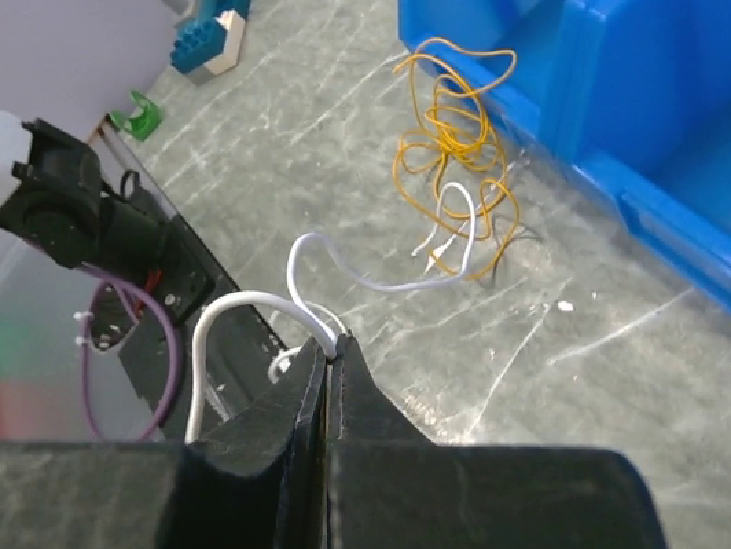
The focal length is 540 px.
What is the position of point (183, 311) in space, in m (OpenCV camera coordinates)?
(-0.154, 0.031, 0.451)

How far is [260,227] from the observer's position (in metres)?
0.451

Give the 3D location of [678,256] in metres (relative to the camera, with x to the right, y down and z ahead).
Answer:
(0.136, -0.008, 0.237)

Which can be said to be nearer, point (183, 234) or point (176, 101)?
point (183, 234)

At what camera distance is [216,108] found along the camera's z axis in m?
0.566

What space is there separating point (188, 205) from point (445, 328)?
31.4 centimetres

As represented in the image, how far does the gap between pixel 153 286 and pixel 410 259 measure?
0.844ft

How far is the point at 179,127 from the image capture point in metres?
0.595

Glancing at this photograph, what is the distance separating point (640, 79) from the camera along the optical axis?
0.772ft

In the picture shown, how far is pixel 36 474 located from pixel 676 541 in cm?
26.5

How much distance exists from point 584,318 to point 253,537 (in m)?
0.260

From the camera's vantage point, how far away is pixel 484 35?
0.371 metres

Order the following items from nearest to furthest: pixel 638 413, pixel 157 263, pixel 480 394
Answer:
pixel 638 413 < pixel 480 394 < pixel 157 263

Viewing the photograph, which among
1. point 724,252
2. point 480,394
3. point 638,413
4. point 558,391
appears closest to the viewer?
point 724,252

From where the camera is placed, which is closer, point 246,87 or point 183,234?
point 183,234

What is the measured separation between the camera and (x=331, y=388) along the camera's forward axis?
104mm

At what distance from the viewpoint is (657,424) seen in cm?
24.6

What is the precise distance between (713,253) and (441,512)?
22.0cm

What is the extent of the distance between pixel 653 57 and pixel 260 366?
11.82 inches

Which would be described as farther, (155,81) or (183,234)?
(155,81)

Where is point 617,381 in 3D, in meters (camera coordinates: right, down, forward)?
(0.121, 0.052, 0.261)

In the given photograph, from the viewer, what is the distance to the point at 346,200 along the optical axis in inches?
16.05

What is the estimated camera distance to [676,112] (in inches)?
10.38
